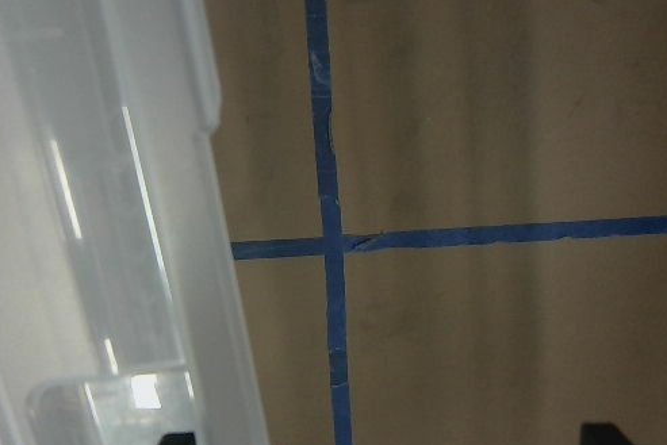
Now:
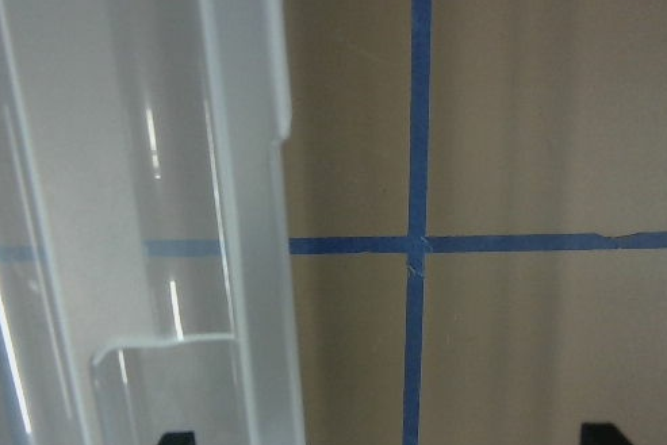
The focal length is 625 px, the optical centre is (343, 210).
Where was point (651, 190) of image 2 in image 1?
out of view
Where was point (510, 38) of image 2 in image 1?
out of view
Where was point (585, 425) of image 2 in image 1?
on the gripper
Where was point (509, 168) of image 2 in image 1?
out of view
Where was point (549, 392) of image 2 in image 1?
out of view
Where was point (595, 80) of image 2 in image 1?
out of view
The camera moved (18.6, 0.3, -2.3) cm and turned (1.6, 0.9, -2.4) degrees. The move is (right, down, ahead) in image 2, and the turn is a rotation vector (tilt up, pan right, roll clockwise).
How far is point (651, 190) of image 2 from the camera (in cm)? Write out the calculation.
Match in image 1: out of view, so can't triangulate
Depth ≈ 35.0 cm
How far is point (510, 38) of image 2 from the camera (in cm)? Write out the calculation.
Match in image 1: out of view, so can't triangulate
Depth ≈ 32.4 cm
